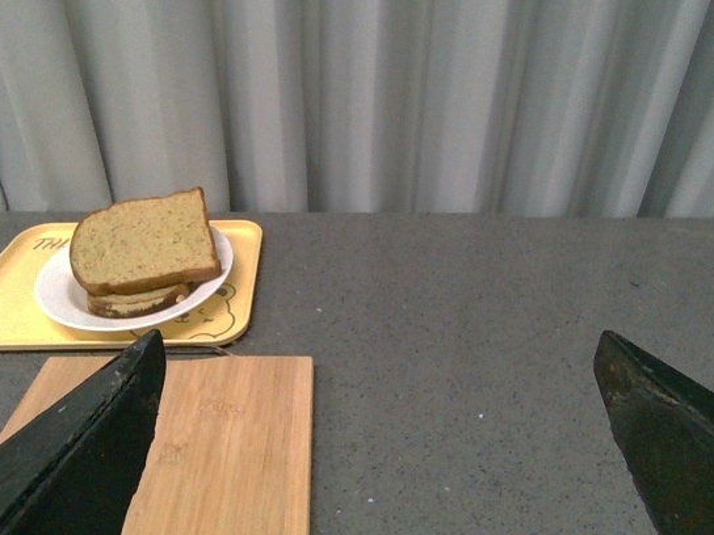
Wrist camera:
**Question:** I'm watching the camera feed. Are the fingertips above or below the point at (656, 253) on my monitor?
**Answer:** below

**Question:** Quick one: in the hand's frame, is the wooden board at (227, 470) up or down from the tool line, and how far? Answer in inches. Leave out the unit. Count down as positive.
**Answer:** 10.4

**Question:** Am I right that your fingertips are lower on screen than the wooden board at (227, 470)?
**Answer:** no

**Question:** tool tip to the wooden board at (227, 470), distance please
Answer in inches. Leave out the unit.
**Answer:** 12.4

